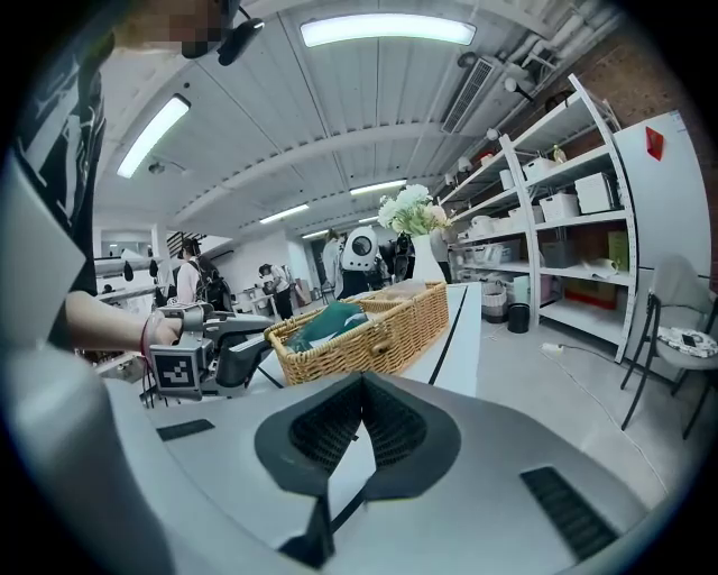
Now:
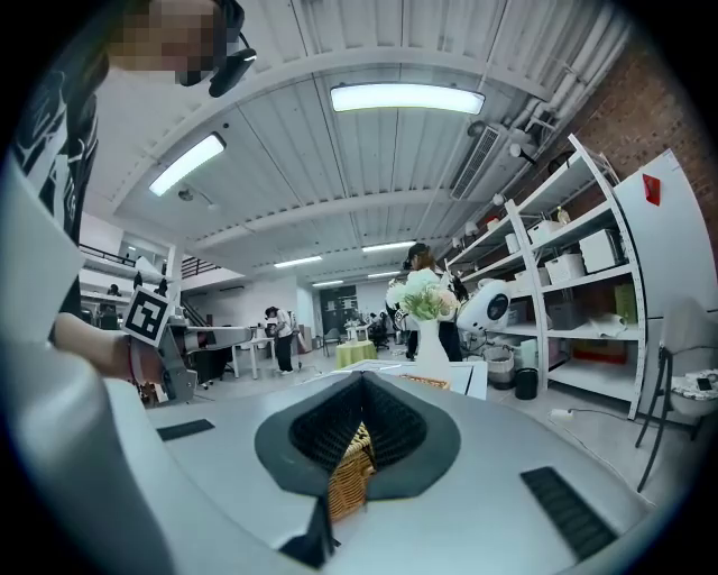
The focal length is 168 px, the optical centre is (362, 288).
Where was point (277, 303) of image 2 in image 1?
[269, 260]
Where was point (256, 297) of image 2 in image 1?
[247, 259]
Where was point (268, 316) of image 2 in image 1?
[263, 274]
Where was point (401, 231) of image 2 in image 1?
[390, 170]
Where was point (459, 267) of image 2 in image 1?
[452, 206]
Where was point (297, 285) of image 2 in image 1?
[287, 240]
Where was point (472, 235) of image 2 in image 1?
[466, 171]
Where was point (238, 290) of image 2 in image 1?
[228, 255]
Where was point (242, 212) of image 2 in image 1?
[218, 172]
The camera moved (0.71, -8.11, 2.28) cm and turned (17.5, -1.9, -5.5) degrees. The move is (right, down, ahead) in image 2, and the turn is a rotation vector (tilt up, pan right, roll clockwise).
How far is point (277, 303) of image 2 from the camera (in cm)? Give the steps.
Match in image 1: (269, 260)
Lens distortion: small
With the camera's turn undone = (269, 260) rotated by (-17.5, 1.9, 5.5) degrees = (278, 303)
Disparity in x = 278 − 277 = 1 px, too small to triangulate
Depth ≈ 486.1 cm
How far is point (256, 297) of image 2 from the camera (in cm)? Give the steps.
Match in image 1: (247, 259)
Lens distortion: too large to triangulate
Depth ≈ 489.4 cm
